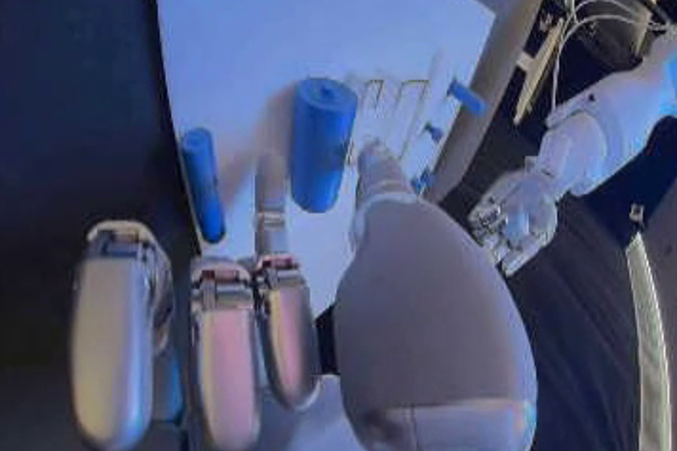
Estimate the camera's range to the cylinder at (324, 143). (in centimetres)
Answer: About 12.6 centimetres from the camera.
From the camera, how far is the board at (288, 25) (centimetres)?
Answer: It's roughly 10.6 centimetres from the lens.
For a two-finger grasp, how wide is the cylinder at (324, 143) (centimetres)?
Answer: Best guess: 3.2 centimetres.
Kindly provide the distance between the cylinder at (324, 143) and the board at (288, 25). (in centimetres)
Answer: Looks like 5.0 centimetres.
